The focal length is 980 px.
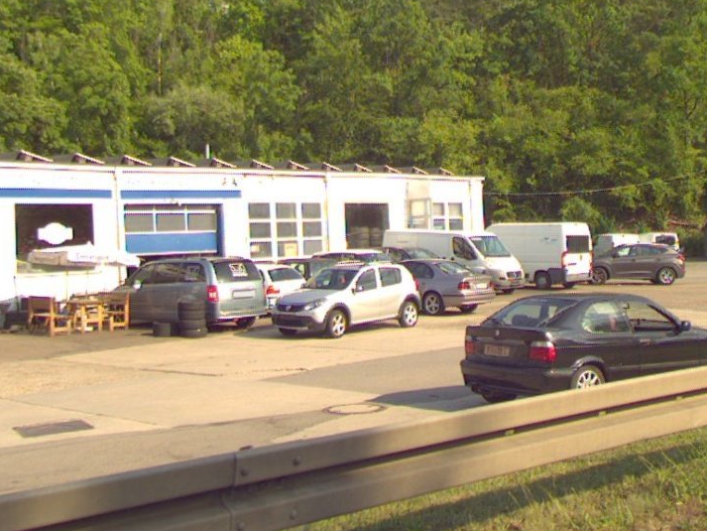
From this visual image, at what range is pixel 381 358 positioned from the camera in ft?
57.4

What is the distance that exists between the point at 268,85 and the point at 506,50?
72.9 feet

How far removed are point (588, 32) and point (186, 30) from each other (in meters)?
31.0

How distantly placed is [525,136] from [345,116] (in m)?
13.0

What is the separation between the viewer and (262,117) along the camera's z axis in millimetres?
66365

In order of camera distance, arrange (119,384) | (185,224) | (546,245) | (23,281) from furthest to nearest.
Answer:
(546,245), (185,224), (23,281), (119,384)

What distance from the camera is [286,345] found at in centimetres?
2034

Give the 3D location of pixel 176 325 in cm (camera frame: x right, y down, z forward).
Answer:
(-410, 131, 2312)

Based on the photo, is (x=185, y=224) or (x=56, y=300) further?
(x=185, y=224)

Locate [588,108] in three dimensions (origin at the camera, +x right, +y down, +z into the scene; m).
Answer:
(17.16, -11.05, 71.23)

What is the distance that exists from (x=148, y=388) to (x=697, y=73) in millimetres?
61057

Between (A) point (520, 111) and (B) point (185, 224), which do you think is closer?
(B) point (185, 224)

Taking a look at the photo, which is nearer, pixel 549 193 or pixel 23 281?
pixel 23 281

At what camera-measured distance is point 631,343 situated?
11.8m

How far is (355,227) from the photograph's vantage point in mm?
37375

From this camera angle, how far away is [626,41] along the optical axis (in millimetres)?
76291

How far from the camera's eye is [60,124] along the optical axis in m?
65.8

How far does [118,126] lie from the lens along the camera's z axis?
227 ft

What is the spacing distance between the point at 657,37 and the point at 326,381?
67.2 m

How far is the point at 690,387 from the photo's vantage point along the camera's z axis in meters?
13.3

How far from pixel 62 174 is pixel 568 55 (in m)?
54.9

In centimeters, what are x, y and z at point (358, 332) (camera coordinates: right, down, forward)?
(12, 146, 2250)

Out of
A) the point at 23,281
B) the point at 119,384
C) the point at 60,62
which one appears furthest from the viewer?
the point at 60,62
